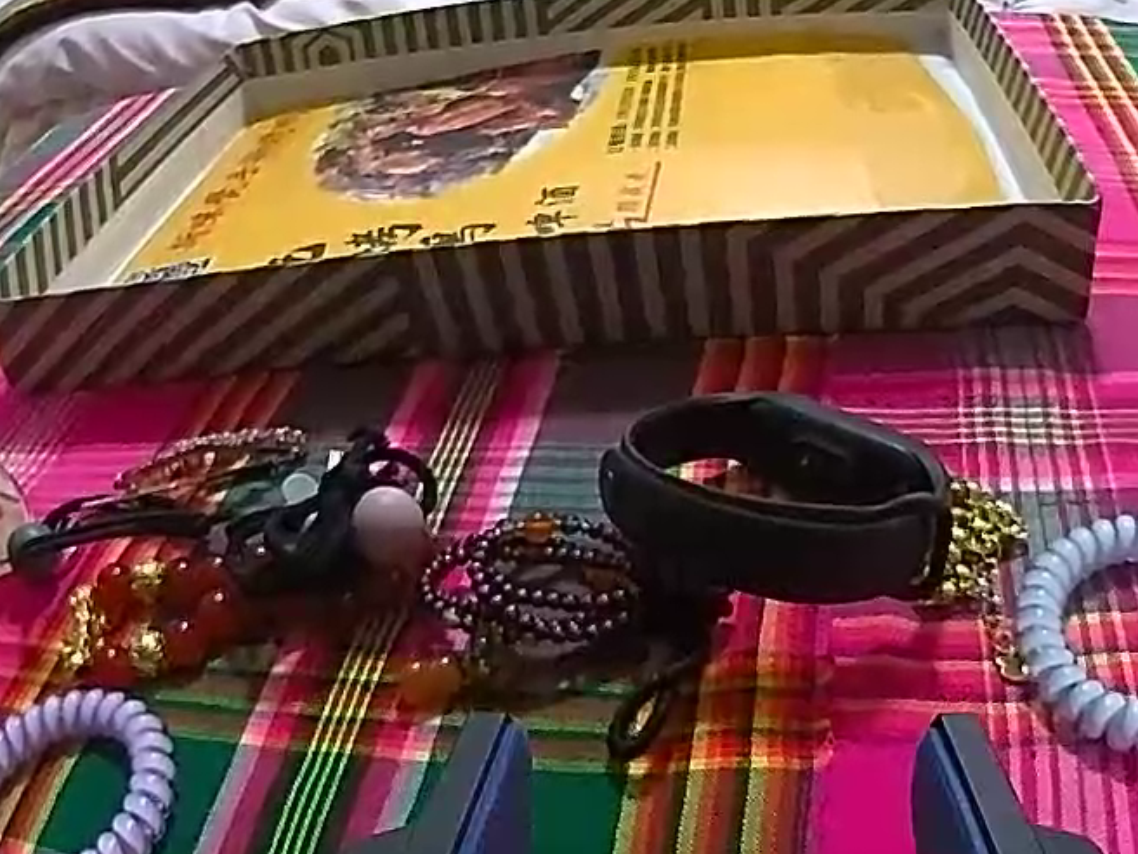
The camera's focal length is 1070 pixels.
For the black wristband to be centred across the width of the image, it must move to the left.
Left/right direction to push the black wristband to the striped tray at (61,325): left.
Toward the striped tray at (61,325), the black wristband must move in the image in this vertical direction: up.
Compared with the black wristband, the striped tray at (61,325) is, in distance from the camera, farther.
